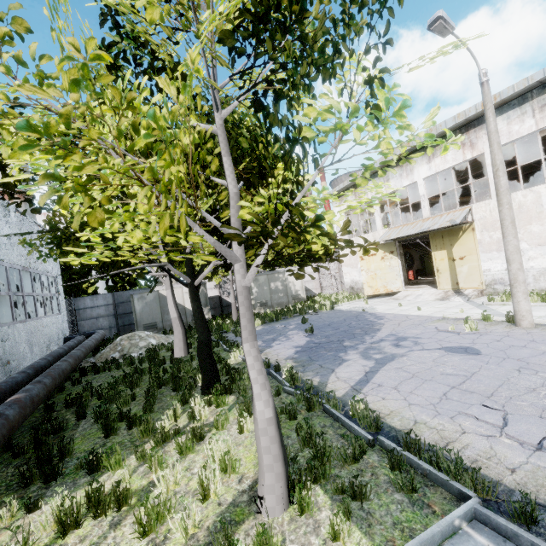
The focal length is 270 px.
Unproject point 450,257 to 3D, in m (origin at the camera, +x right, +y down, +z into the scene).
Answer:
(11.34, -1.01, 17.48)

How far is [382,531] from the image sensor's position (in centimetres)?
307

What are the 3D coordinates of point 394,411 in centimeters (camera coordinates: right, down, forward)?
(241, 275, 541)

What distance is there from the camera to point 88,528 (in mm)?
3727

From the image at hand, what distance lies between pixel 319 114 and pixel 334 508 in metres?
4.47

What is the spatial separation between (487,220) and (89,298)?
2778 cm

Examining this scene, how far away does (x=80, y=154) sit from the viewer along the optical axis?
7.43 feet

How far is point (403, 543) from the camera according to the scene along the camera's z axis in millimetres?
2895

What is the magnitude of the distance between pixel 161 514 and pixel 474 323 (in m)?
11.6

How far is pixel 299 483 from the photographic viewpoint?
372cm

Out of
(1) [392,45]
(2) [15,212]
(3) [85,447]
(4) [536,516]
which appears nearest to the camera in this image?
(1) [392,45]

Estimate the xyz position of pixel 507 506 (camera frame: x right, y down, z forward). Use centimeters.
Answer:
(254, 253, 296)

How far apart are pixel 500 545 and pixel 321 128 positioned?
4430mm

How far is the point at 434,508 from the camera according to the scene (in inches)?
127

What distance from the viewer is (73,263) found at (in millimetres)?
2330

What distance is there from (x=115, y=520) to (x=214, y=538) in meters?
1.58

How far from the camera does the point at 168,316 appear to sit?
67.1 ft

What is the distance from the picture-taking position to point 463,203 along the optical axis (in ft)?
118

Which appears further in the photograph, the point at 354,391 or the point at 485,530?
the point at 354,391

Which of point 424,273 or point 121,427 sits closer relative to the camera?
point 121,427

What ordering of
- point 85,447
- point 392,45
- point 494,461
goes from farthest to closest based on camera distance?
point 85,447 → point 494,461 → point 392,45

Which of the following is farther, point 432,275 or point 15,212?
point 432,275

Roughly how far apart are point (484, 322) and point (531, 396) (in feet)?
21.0
